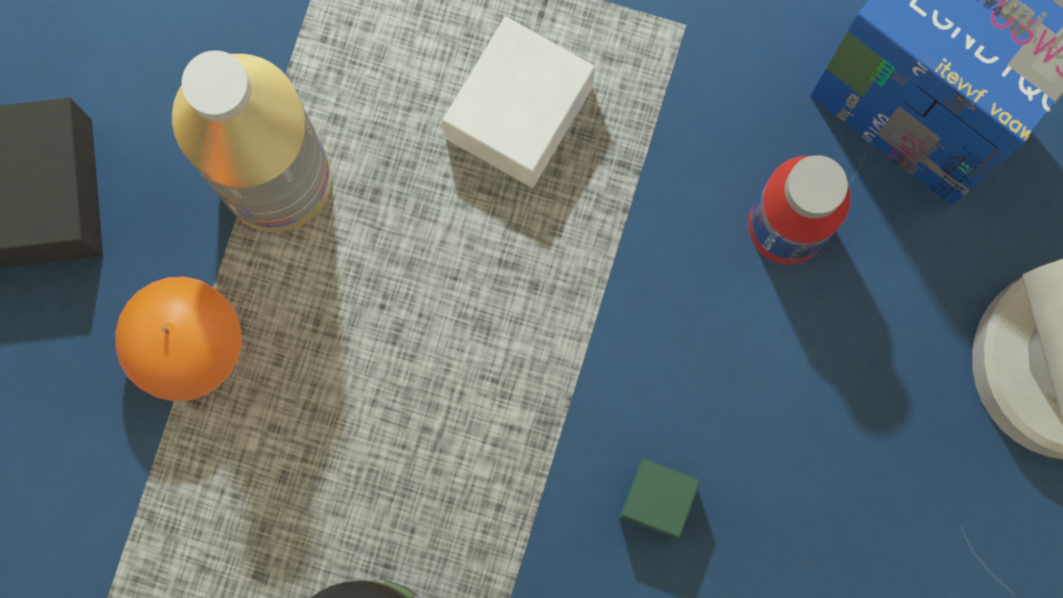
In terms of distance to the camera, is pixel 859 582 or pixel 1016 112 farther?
pixel 859 582

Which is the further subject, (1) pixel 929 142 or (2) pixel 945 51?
(1) pixel 929 142

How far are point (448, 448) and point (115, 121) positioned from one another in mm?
268

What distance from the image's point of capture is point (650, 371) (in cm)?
100.9

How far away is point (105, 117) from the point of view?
3.383 feet

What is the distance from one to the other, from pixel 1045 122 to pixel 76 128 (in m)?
0.546

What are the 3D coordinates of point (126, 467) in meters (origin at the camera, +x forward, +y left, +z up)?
(1.001, 0.225, -0.093)

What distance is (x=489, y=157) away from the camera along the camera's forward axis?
1.009 meters

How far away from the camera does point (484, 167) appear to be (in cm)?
102.6

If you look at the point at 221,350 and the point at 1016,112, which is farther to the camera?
the point at 221,350

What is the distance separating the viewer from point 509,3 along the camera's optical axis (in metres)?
1.041

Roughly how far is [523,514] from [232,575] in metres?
0.164

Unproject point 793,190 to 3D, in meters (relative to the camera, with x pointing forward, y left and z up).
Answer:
(0.914, -0.133, 0.055)

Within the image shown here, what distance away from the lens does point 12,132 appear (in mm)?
978

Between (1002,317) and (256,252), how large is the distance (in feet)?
1.363

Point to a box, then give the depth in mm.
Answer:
[518, 101], 987 mm

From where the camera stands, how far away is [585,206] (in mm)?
1023

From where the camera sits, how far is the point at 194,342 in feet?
3.121
